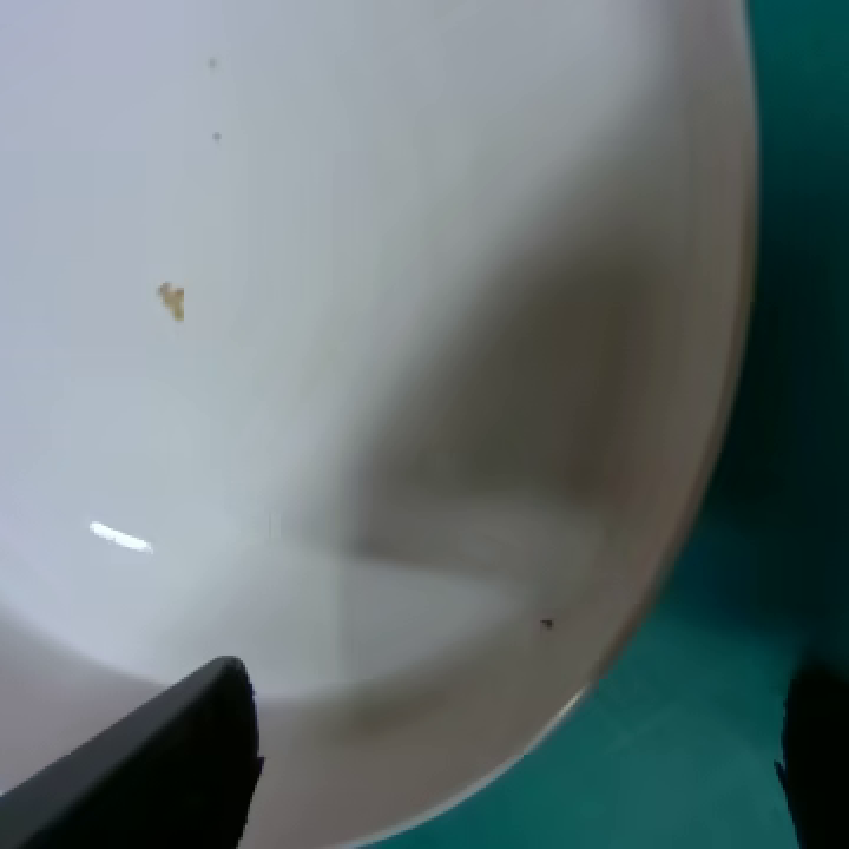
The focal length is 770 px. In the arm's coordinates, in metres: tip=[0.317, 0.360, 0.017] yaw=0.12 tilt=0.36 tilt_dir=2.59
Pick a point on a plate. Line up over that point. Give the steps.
Plate: pixel (239, 354)
Where the gripper would land: (540, 655)
Gap right in the image ≈ -0.050 m
Gap up in the image ≈ 0.039 m
Image right, in the arm's axes = (cos(yaw), sin(yaw)) = (cos(0.12), sin(0.12)) = (0.993, 0.120)
Image up, in the arm's axes = (-sin(yaw), cos(yaw)) = (-0.120, 0.993)
Move = gap right × image right + gap up × image up = -0.050 × (0.993, 0.120) + 0.039 × (-0.120, 0.993) = (-0.054, 0.033) m
Goal = tip + move = (0.317, 0.360) + (-0.054, 0.033) = (0.263, 0.393) m
Distance to move = √((-0.054)² + 0.033²) = 0.063 m
Lined up before moving (within 0.02 m)? 0.063 ≥ 0.02, so no
